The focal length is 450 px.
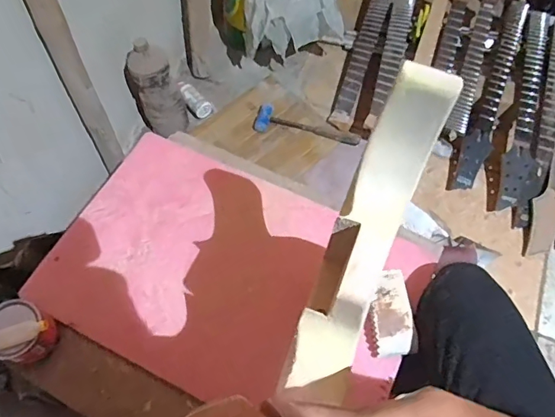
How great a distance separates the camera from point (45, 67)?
2.981 ft

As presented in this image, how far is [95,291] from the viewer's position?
2.228ft

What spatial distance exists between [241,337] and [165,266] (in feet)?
0.522

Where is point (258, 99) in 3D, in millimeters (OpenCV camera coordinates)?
(-52, -310, 1291)

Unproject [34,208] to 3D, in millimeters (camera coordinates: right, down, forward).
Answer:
(-537, 0, 1030)

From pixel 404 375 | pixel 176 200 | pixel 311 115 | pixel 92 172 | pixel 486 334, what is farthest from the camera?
pixel 311 115

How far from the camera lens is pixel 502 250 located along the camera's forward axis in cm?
111.9

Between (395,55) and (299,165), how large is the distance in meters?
0.418

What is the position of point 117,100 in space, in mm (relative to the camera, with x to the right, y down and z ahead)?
(-406, -274, 1170)

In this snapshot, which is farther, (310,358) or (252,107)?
(252,107)

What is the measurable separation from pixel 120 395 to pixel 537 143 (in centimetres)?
110.7

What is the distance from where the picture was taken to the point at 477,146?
117.4 cm

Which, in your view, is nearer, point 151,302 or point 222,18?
point 151,302

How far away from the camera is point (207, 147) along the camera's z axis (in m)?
0.830

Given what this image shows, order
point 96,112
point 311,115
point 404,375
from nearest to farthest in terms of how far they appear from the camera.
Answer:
point 404,375 < point 96,112 < point 311,115

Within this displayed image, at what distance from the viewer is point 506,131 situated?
122.4 cm

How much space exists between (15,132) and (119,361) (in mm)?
541

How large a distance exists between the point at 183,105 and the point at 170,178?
534 mm

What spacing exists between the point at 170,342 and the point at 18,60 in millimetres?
608

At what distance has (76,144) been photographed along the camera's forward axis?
41.88 inches

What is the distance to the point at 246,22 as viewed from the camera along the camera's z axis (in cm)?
121.8

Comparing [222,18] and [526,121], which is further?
[222,18]

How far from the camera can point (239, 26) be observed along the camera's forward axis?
4.215ft
